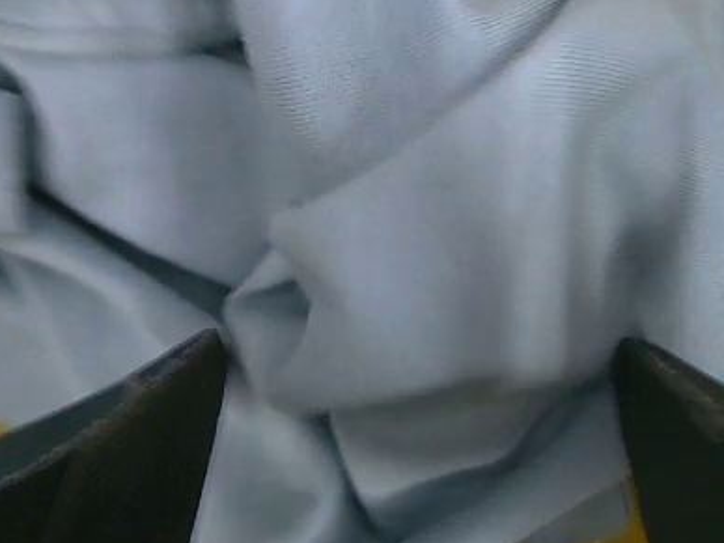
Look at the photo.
1. 30 cm — is the spot at pixel (523, 15) closer than that to the camera?
yes
2. What's the distance from my viewpoint to the spot at pixel (81, 403) in centimeters? No need to be exact.
about 11 cm
3. Kindly provide the distance between the spot at pixel (118, 403) and the spot at pixel (523, 15). Use centimeters. No need to be exact.
about 9 cm
4. i need the depth for the spot at pixel (530, 245)
Use centimeters. No need to be exact.
about 12 cm
5. Distance of the spot at pixel (118, 403) from the lens in centimeters? No need to be exact.
about 11 cm
6. Tell me the distance from the viewpoint to the spot at pixel (584, 36). Use centimeters. No need to be exact.
about 11 cm
